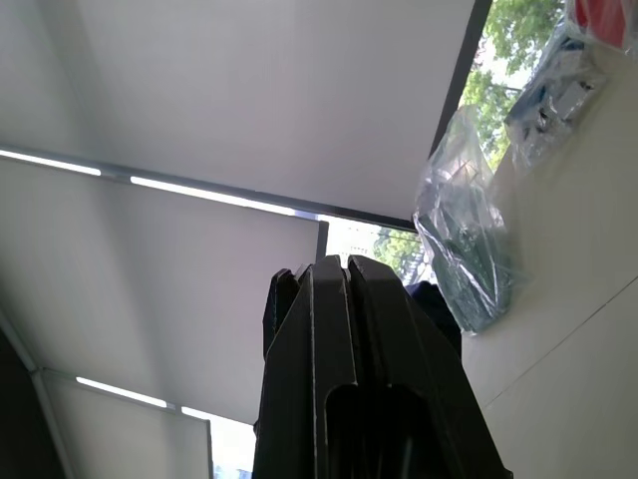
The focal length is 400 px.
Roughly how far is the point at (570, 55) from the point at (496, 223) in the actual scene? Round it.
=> 8in.
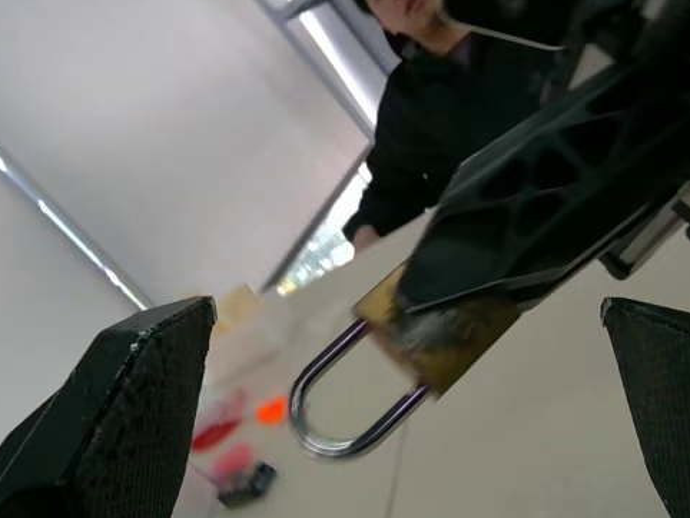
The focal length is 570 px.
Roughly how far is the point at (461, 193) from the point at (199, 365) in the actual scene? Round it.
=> 2in.
